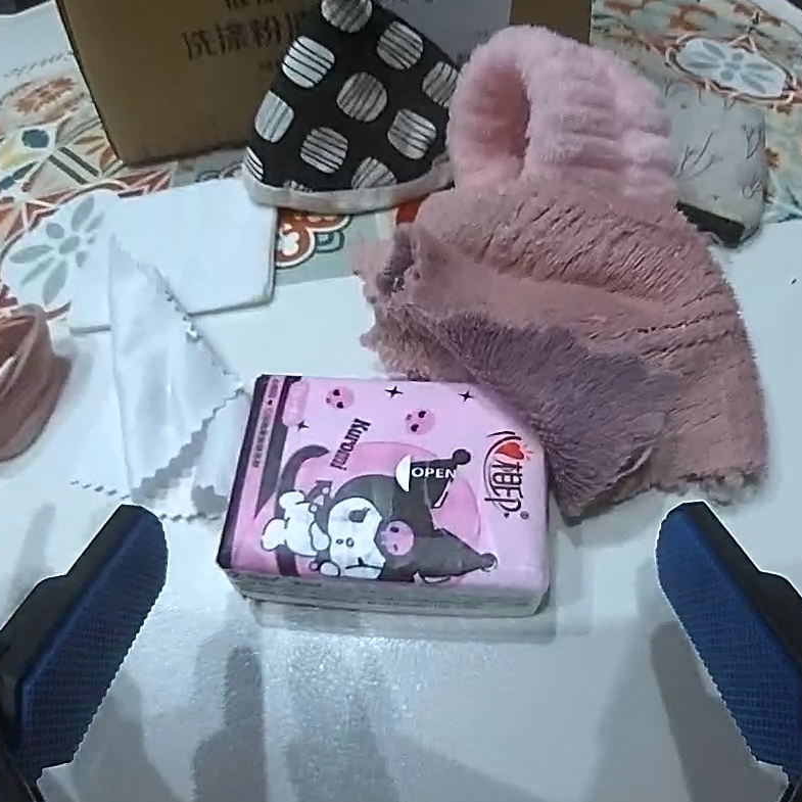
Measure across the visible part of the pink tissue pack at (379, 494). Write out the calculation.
Physical span ~ 6.8 cm
Opposite edges: (233, 487), (547, 503)
Apparent span = sqrt((547 - 233)**2 + (503 - 487)**2) = 314 px
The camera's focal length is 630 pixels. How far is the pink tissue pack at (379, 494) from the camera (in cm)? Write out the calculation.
Depth = focal length * physical span / apparent span = 630 * 6.8 / 314 = 13.6 cm
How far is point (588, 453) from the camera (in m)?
0.133
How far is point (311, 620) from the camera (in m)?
0.139
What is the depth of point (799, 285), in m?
0.200
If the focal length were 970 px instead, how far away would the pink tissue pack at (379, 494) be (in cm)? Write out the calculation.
Depth = focal length * physical span / apparent span = 970 * 6.8 / 314 = 21.0 cm
